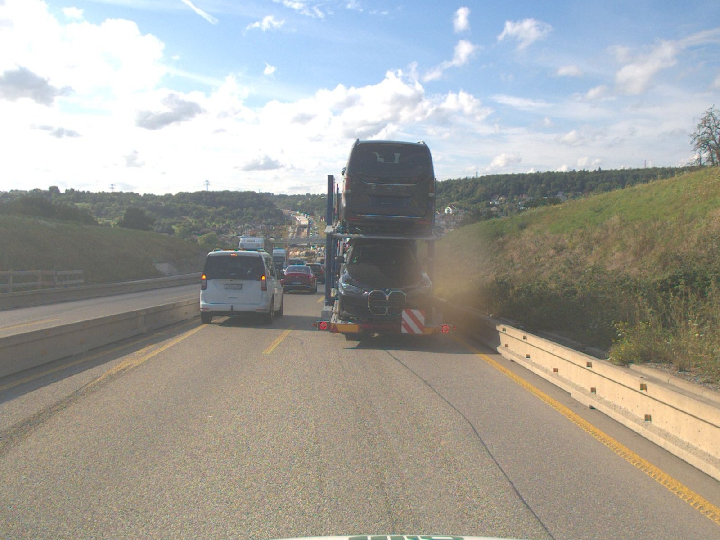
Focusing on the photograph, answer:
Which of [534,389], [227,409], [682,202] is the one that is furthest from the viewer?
[682,202]

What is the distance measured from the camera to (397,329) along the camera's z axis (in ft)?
44.4

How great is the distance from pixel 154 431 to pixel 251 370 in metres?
3.91

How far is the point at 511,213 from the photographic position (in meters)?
67.2

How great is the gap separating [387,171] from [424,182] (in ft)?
2.39

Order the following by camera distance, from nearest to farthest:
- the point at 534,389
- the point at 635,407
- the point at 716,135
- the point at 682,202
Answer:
the point at 635,407 → the point at 534,389 → the point at 682,202 → the point at 716,135

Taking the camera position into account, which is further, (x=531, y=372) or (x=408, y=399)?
(x=531, y=372)

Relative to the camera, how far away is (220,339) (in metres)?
14.9

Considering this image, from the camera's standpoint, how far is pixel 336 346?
13721mm

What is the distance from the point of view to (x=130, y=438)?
648cm

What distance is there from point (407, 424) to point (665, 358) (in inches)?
231

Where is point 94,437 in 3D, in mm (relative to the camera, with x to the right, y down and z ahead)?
(-2325, 1393, 6393)

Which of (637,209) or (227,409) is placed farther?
(637,209)

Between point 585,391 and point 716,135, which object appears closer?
point 585,391

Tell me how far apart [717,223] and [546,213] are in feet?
106

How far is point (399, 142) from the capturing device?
1387cm

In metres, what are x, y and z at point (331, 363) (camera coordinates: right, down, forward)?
(-0.43, 1.38, 11.28)

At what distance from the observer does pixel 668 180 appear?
38189mm

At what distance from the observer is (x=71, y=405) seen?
7768mm

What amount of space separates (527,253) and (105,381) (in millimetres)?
35792

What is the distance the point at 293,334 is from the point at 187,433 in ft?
30.9

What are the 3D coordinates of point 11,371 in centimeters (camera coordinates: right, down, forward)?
(-449, 125, 943)

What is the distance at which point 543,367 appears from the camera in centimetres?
1018
